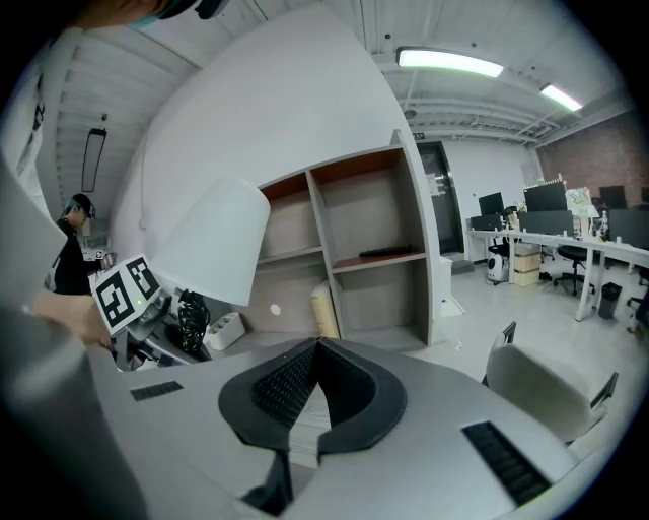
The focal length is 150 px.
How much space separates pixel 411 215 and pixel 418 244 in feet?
0.280

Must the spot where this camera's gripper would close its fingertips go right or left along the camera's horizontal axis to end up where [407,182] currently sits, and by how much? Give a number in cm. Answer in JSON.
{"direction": "right", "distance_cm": 24.2}

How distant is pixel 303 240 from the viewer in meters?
0.567

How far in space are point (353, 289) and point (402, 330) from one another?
0.239m

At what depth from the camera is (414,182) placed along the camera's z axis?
0.329 meters

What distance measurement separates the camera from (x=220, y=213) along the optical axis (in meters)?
0.151

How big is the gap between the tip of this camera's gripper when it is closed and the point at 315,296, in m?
0.320

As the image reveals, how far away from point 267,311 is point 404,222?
2.215 feet

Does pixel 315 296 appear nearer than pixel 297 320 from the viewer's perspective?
Yes

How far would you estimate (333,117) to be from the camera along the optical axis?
43.7 centimetres

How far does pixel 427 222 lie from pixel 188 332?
644mm

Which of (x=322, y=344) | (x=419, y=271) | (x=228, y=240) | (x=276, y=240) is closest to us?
(x=322, y=344)

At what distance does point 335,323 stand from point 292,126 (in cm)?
72.1

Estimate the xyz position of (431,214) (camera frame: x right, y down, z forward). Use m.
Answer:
(0.369, -0.152, 0.443)

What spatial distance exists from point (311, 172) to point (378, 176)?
0.754 feet

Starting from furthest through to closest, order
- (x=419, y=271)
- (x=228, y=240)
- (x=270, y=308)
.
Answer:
(x=270, y=308)
(x=419, y=271)
(x=228, y=240)

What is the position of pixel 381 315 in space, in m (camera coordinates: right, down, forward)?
(0.229, 0.211, 0.546)

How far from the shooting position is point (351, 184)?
0.490 meters

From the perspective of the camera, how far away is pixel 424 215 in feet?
1.110

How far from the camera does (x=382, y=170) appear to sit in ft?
1.478

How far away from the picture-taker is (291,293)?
623 millimetres

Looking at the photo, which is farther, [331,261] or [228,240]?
[331,261]

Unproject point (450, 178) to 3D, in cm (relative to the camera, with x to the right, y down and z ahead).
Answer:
(271.8, -172.2, 244.8)

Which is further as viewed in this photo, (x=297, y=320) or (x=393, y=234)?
(x=297, y=320)

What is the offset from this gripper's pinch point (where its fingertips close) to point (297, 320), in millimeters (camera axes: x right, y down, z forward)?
(-98, 211, 535)

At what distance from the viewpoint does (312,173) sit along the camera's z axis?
410 mm

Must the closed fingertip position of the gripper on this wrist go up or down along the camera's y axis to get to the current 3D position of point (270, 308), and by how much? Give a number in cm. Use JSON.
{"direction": "down", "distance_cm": 16.8}
